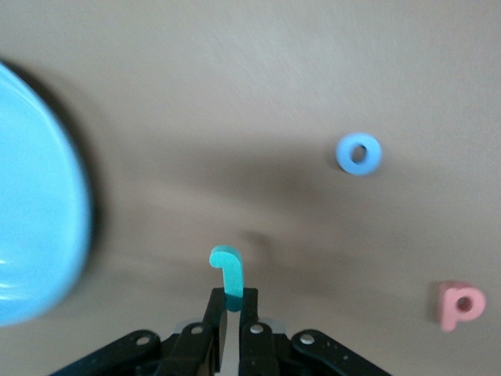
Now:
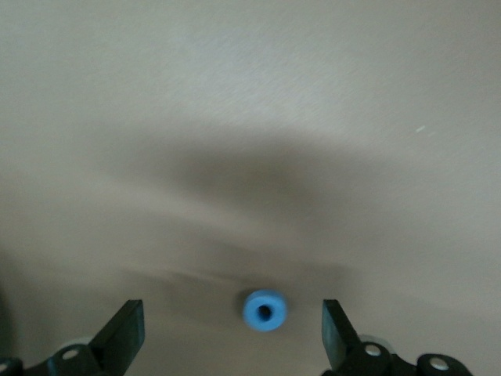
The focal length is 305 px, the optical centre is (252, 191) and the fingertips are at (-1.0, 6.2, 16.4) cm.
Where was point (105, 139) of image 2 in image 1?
out of view
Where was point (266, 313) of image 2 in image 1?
[361, 154]
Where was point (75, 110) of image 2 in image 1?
out of view
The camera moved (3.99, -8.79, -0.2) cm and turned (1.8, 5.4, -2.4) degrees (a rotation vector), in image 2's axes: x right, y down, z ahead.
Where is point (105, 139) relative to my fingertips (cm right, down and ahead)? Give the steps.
Match in image 1: out of view, so can't triangulate
Depth by eye ≈ 17.4 cm
Right of the camera = (x - centre x) × depth / focal length = (105 - 252) × 17.4 / 305 = -8.4 cm
Down from the camera = (y - centre y) × depth / focal length = (139 - 191) × 17.4 / 305 = -3.0 cm
From the fingertips = (right, down, depth) - fingertips = (-8.4, -3.0, 17.4) - (-1.0, 6.2, 16.4) = (-7.4, -9.2, 1.0) cm
Between the fingers? no
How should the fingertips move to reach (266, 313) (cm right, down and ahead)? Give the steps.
Match in image 1: (361, 154)
Lens distortion: small
Without the rotation = (361, 154) rotated by (-1.8, -5.4, 2.4) degrees = (330, 168)
Shift in y = 168 - 313 = -145 px
Pixels from centre = 168 - 191 = -23 px
Depth = (focal length × move down - pixels from centre × move ahead) / shift = (305 × (-8.79) - (-23) × (-0.2)) / (-145) = (-2680.95 - 4.6) / (-145) = -2685.55 / (-145) = 18.5 cm
Right of the camera = (x - centre x) × depth / focal length = (266 - 252) × 18.5 / 305 = 0.8 cm
Down from the camera = (y - centre y) × depth / focal length = (313 - 191) × 18.5 / 305 = 7.4 cm
From the fingertips = (right, down, depth) - fingertips = (0.8, 7.4, 18.5) - (-1.0, 6.2, 16.4) = (1.8, 1.2, 2.1) cm
Between the fingers? no
